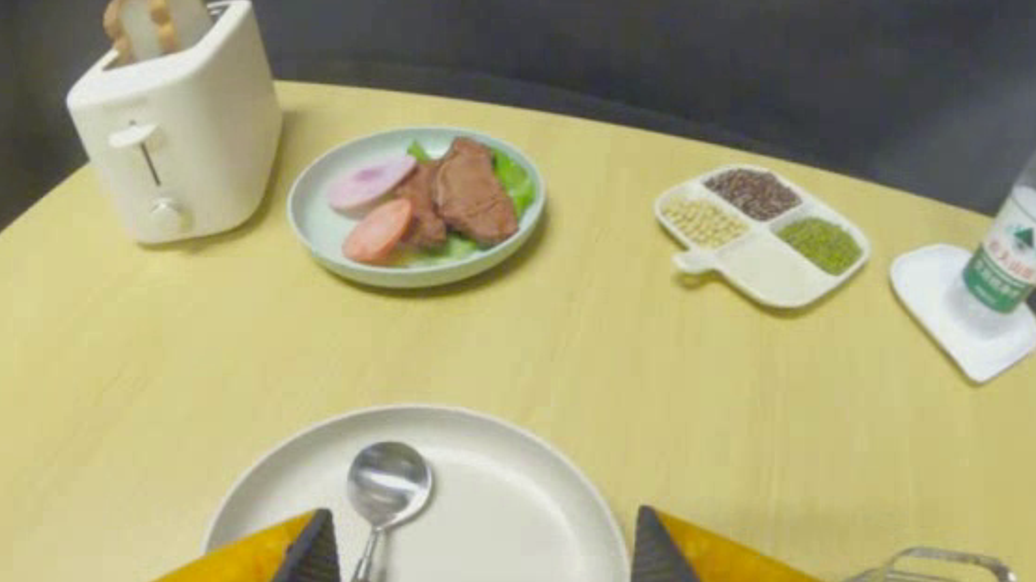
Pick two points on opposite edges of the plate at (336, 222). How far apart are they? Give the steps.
True size ≈ 21.3 cm
Edge pixels: (288, 207), (544, 207)
Size in pixels = 544 - 288 = 256 px
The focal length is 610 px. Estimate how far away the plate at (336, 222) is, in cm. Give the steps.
Depth = focal length · true size / size in pixels = 610 · 21.3 / 256 = 50.8 cm
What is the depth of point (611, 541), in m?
0.27
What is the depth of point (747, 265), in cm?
43.1
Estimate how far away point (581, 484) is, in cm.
29.4
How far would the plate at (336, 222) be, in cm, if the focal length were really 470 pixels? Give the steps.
Depth = focal length · true size / size in pixels = 470 · 21.3 / 256 = 39.1 cm
